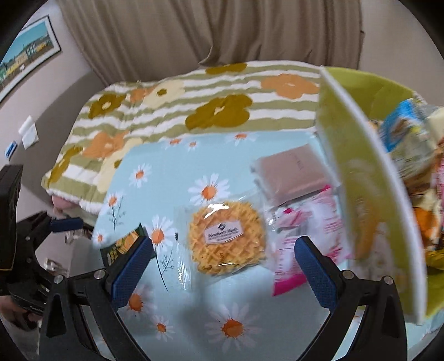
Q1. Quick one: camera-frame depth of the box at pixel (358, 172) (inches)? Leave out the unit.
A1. 5.0

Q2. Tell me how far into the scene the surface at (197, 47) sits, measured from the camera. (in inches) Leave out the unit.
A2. 37.6

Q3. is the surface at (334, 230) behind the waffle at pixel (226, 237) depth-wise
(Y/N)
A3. N.

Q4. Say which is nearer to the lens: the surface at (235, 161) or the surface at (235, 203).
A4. surface at (235, 203)

